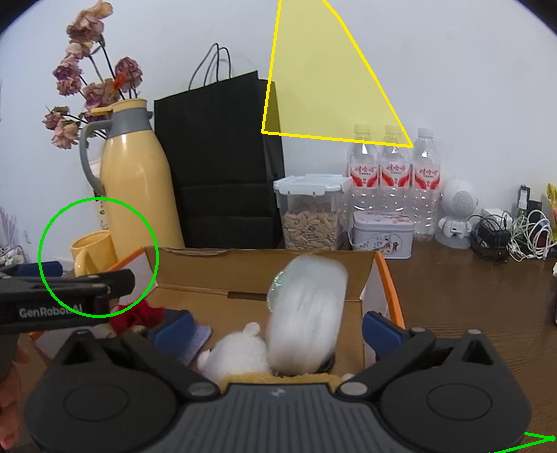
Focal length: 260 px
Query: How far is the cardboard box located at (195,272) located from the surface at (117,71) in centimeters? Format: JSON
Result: {"estimate_cm": 42.0}
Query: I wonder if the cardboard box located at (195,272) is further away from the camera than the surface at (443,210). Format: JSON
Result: {"estimate": false}
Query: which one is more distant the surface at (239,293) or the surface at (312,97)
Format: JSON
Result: {"estimate": "surface at (312,97)"}
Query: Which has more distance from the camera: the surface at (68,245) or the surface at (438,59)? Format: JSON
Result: {"estimate": "surface at (68,245)"}
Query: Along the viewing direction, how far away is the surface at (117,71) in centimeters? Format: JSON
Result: {"estimate_cm": 33.2}
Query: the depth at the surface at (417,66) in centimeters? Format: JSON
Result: {"estimate_cm": 37.2}
